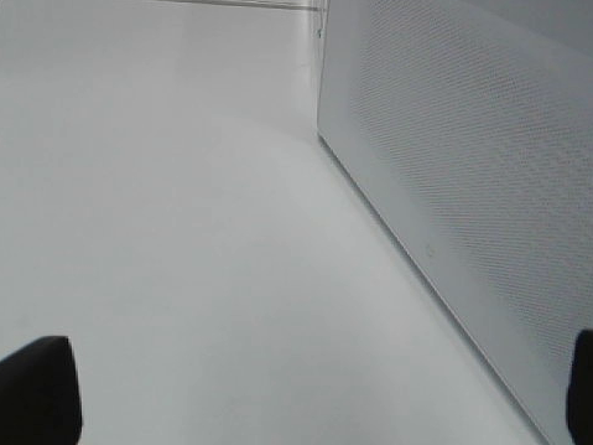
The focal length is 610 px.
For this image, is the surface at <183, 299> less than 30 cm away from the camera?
No.
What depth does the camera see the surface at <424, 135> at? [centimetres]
I'd say 37.4 cm.
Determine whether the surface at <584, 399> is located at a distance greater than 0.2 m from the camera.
No.
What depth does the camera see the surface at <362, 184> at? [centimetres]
About 47.9 cm from the camera.
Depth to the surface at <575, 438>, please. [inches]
Close to 4.6 in.
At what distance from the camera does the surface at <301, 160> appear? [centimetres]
51.0 cm, roughly.
